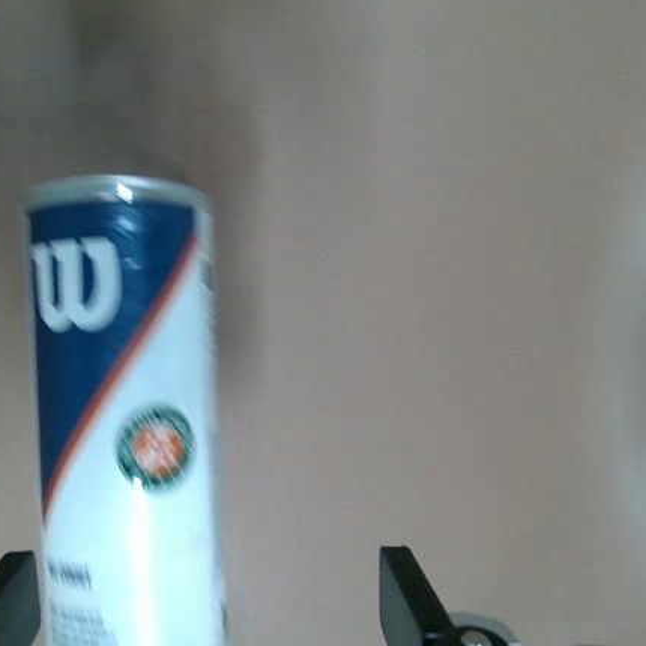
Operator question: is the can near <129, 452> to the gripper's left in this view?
Yes
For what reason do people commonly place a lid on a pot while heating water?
A lid retains heat, so the water comes to a boil more quickly.
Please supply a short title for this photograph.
Branded Canister Before a Robot Gripper
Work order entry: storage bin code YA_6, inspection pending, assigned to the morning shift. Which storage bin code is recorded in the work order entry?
YA_6
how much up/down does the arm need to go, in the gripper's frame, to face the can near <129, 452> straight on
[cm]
2.4cm up
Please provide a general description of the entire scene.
A cylindrical Wilson container in blue and white, with a red diagonal stripe and a round green and orange emblem, stands on the left against a plain beige background. Dark gripper parts are visible along the bottom edge. The image is slightly blurry, and a soft shadow appears near the top of the container.
